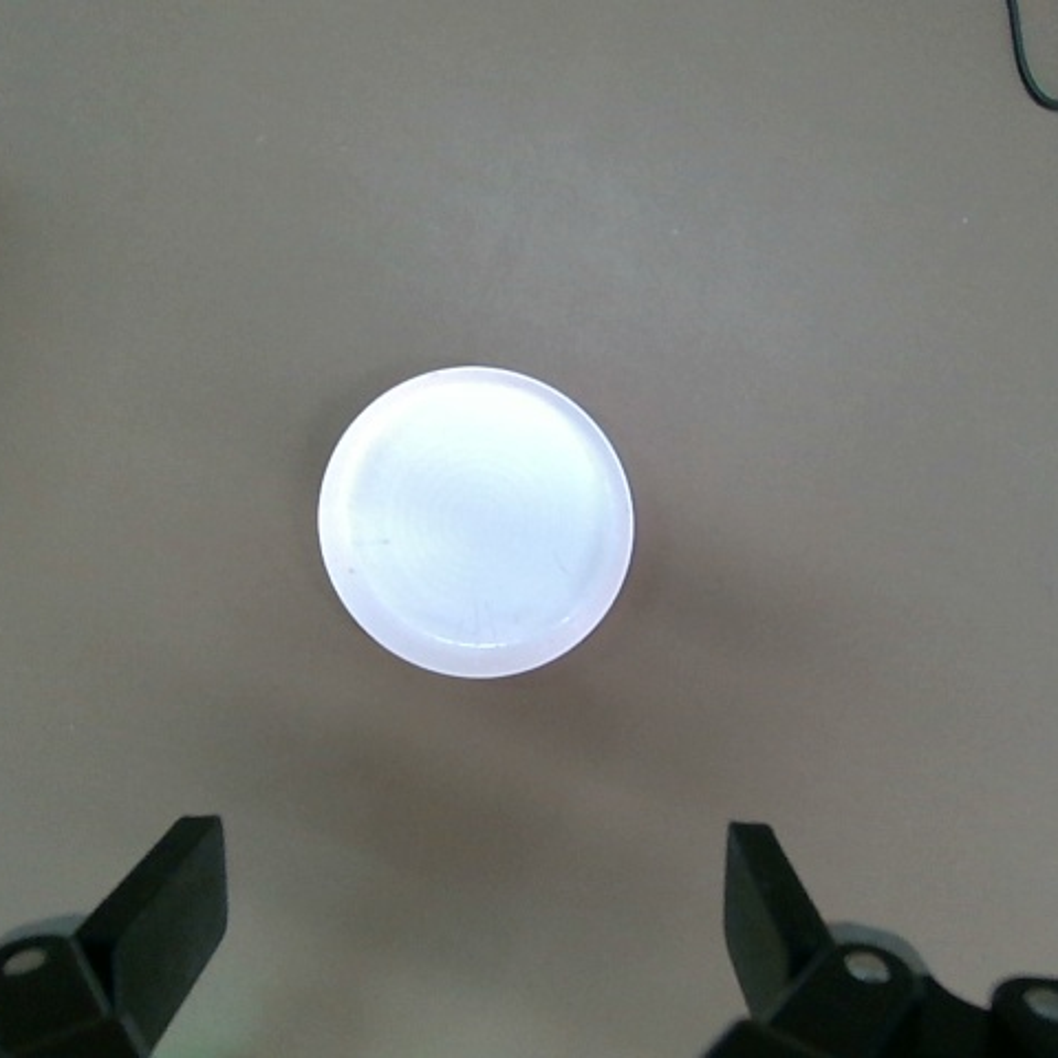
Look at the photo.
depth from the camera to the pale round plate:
20.1 inches.
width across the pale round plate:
7.3 inches.
